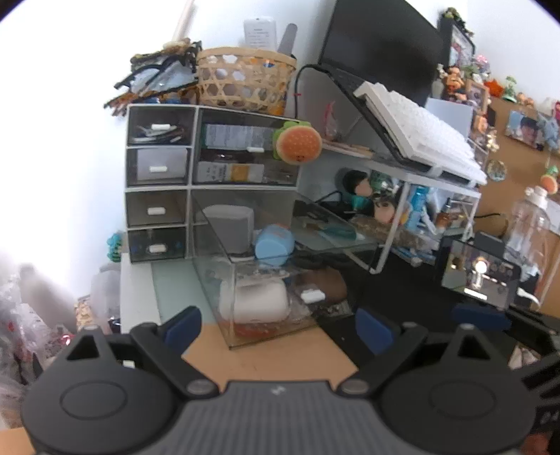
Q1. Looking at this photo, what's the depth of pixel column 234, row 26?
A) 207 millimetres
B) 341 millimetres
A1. B)

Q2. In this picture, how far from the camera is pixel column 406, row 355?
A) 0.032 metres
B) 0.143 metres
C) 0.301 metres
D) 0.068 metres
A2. D)

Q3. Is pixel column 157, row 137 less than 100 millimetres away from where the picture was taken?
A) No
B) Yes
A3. A)

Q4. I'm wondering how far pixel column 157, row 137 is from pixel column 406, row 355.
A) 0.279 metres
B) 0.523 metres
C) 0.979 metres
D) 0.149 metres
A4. A)

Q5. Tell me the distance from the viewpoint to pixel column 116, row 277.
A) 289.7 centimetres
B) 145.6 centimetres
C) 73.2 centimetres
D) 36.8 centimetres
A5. D)

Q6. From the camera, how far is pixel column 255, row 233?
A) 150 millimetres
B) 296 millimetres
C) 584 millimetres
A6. B)

